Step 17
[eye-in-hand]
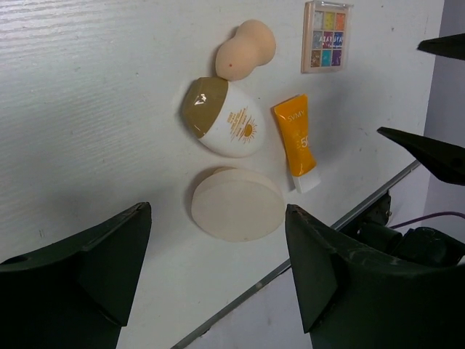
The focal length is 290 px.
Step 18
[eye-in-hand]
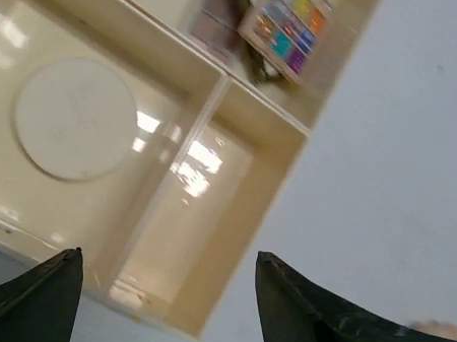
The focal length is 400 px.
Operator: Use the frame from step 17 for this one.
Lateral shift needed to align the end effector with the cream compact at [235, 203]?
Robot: right: 1.3 centimetres
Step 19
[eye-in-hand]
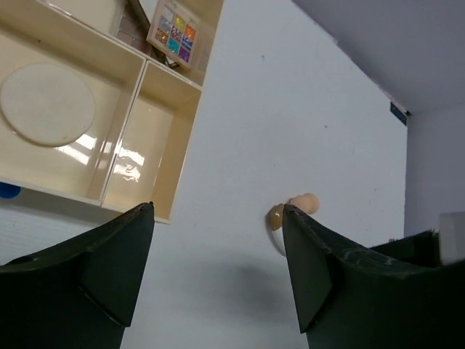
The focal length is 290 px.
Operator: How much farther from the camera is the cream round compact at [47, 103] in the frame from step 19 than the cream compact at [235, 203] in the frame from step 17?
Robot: 4.1 centimetres
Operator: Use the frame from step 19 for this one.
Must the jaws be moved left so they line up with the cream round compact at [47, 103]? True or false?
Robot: true
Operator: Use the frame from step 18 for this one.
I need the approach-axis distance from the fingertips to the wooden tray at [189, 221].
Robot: 12.6 centimetres
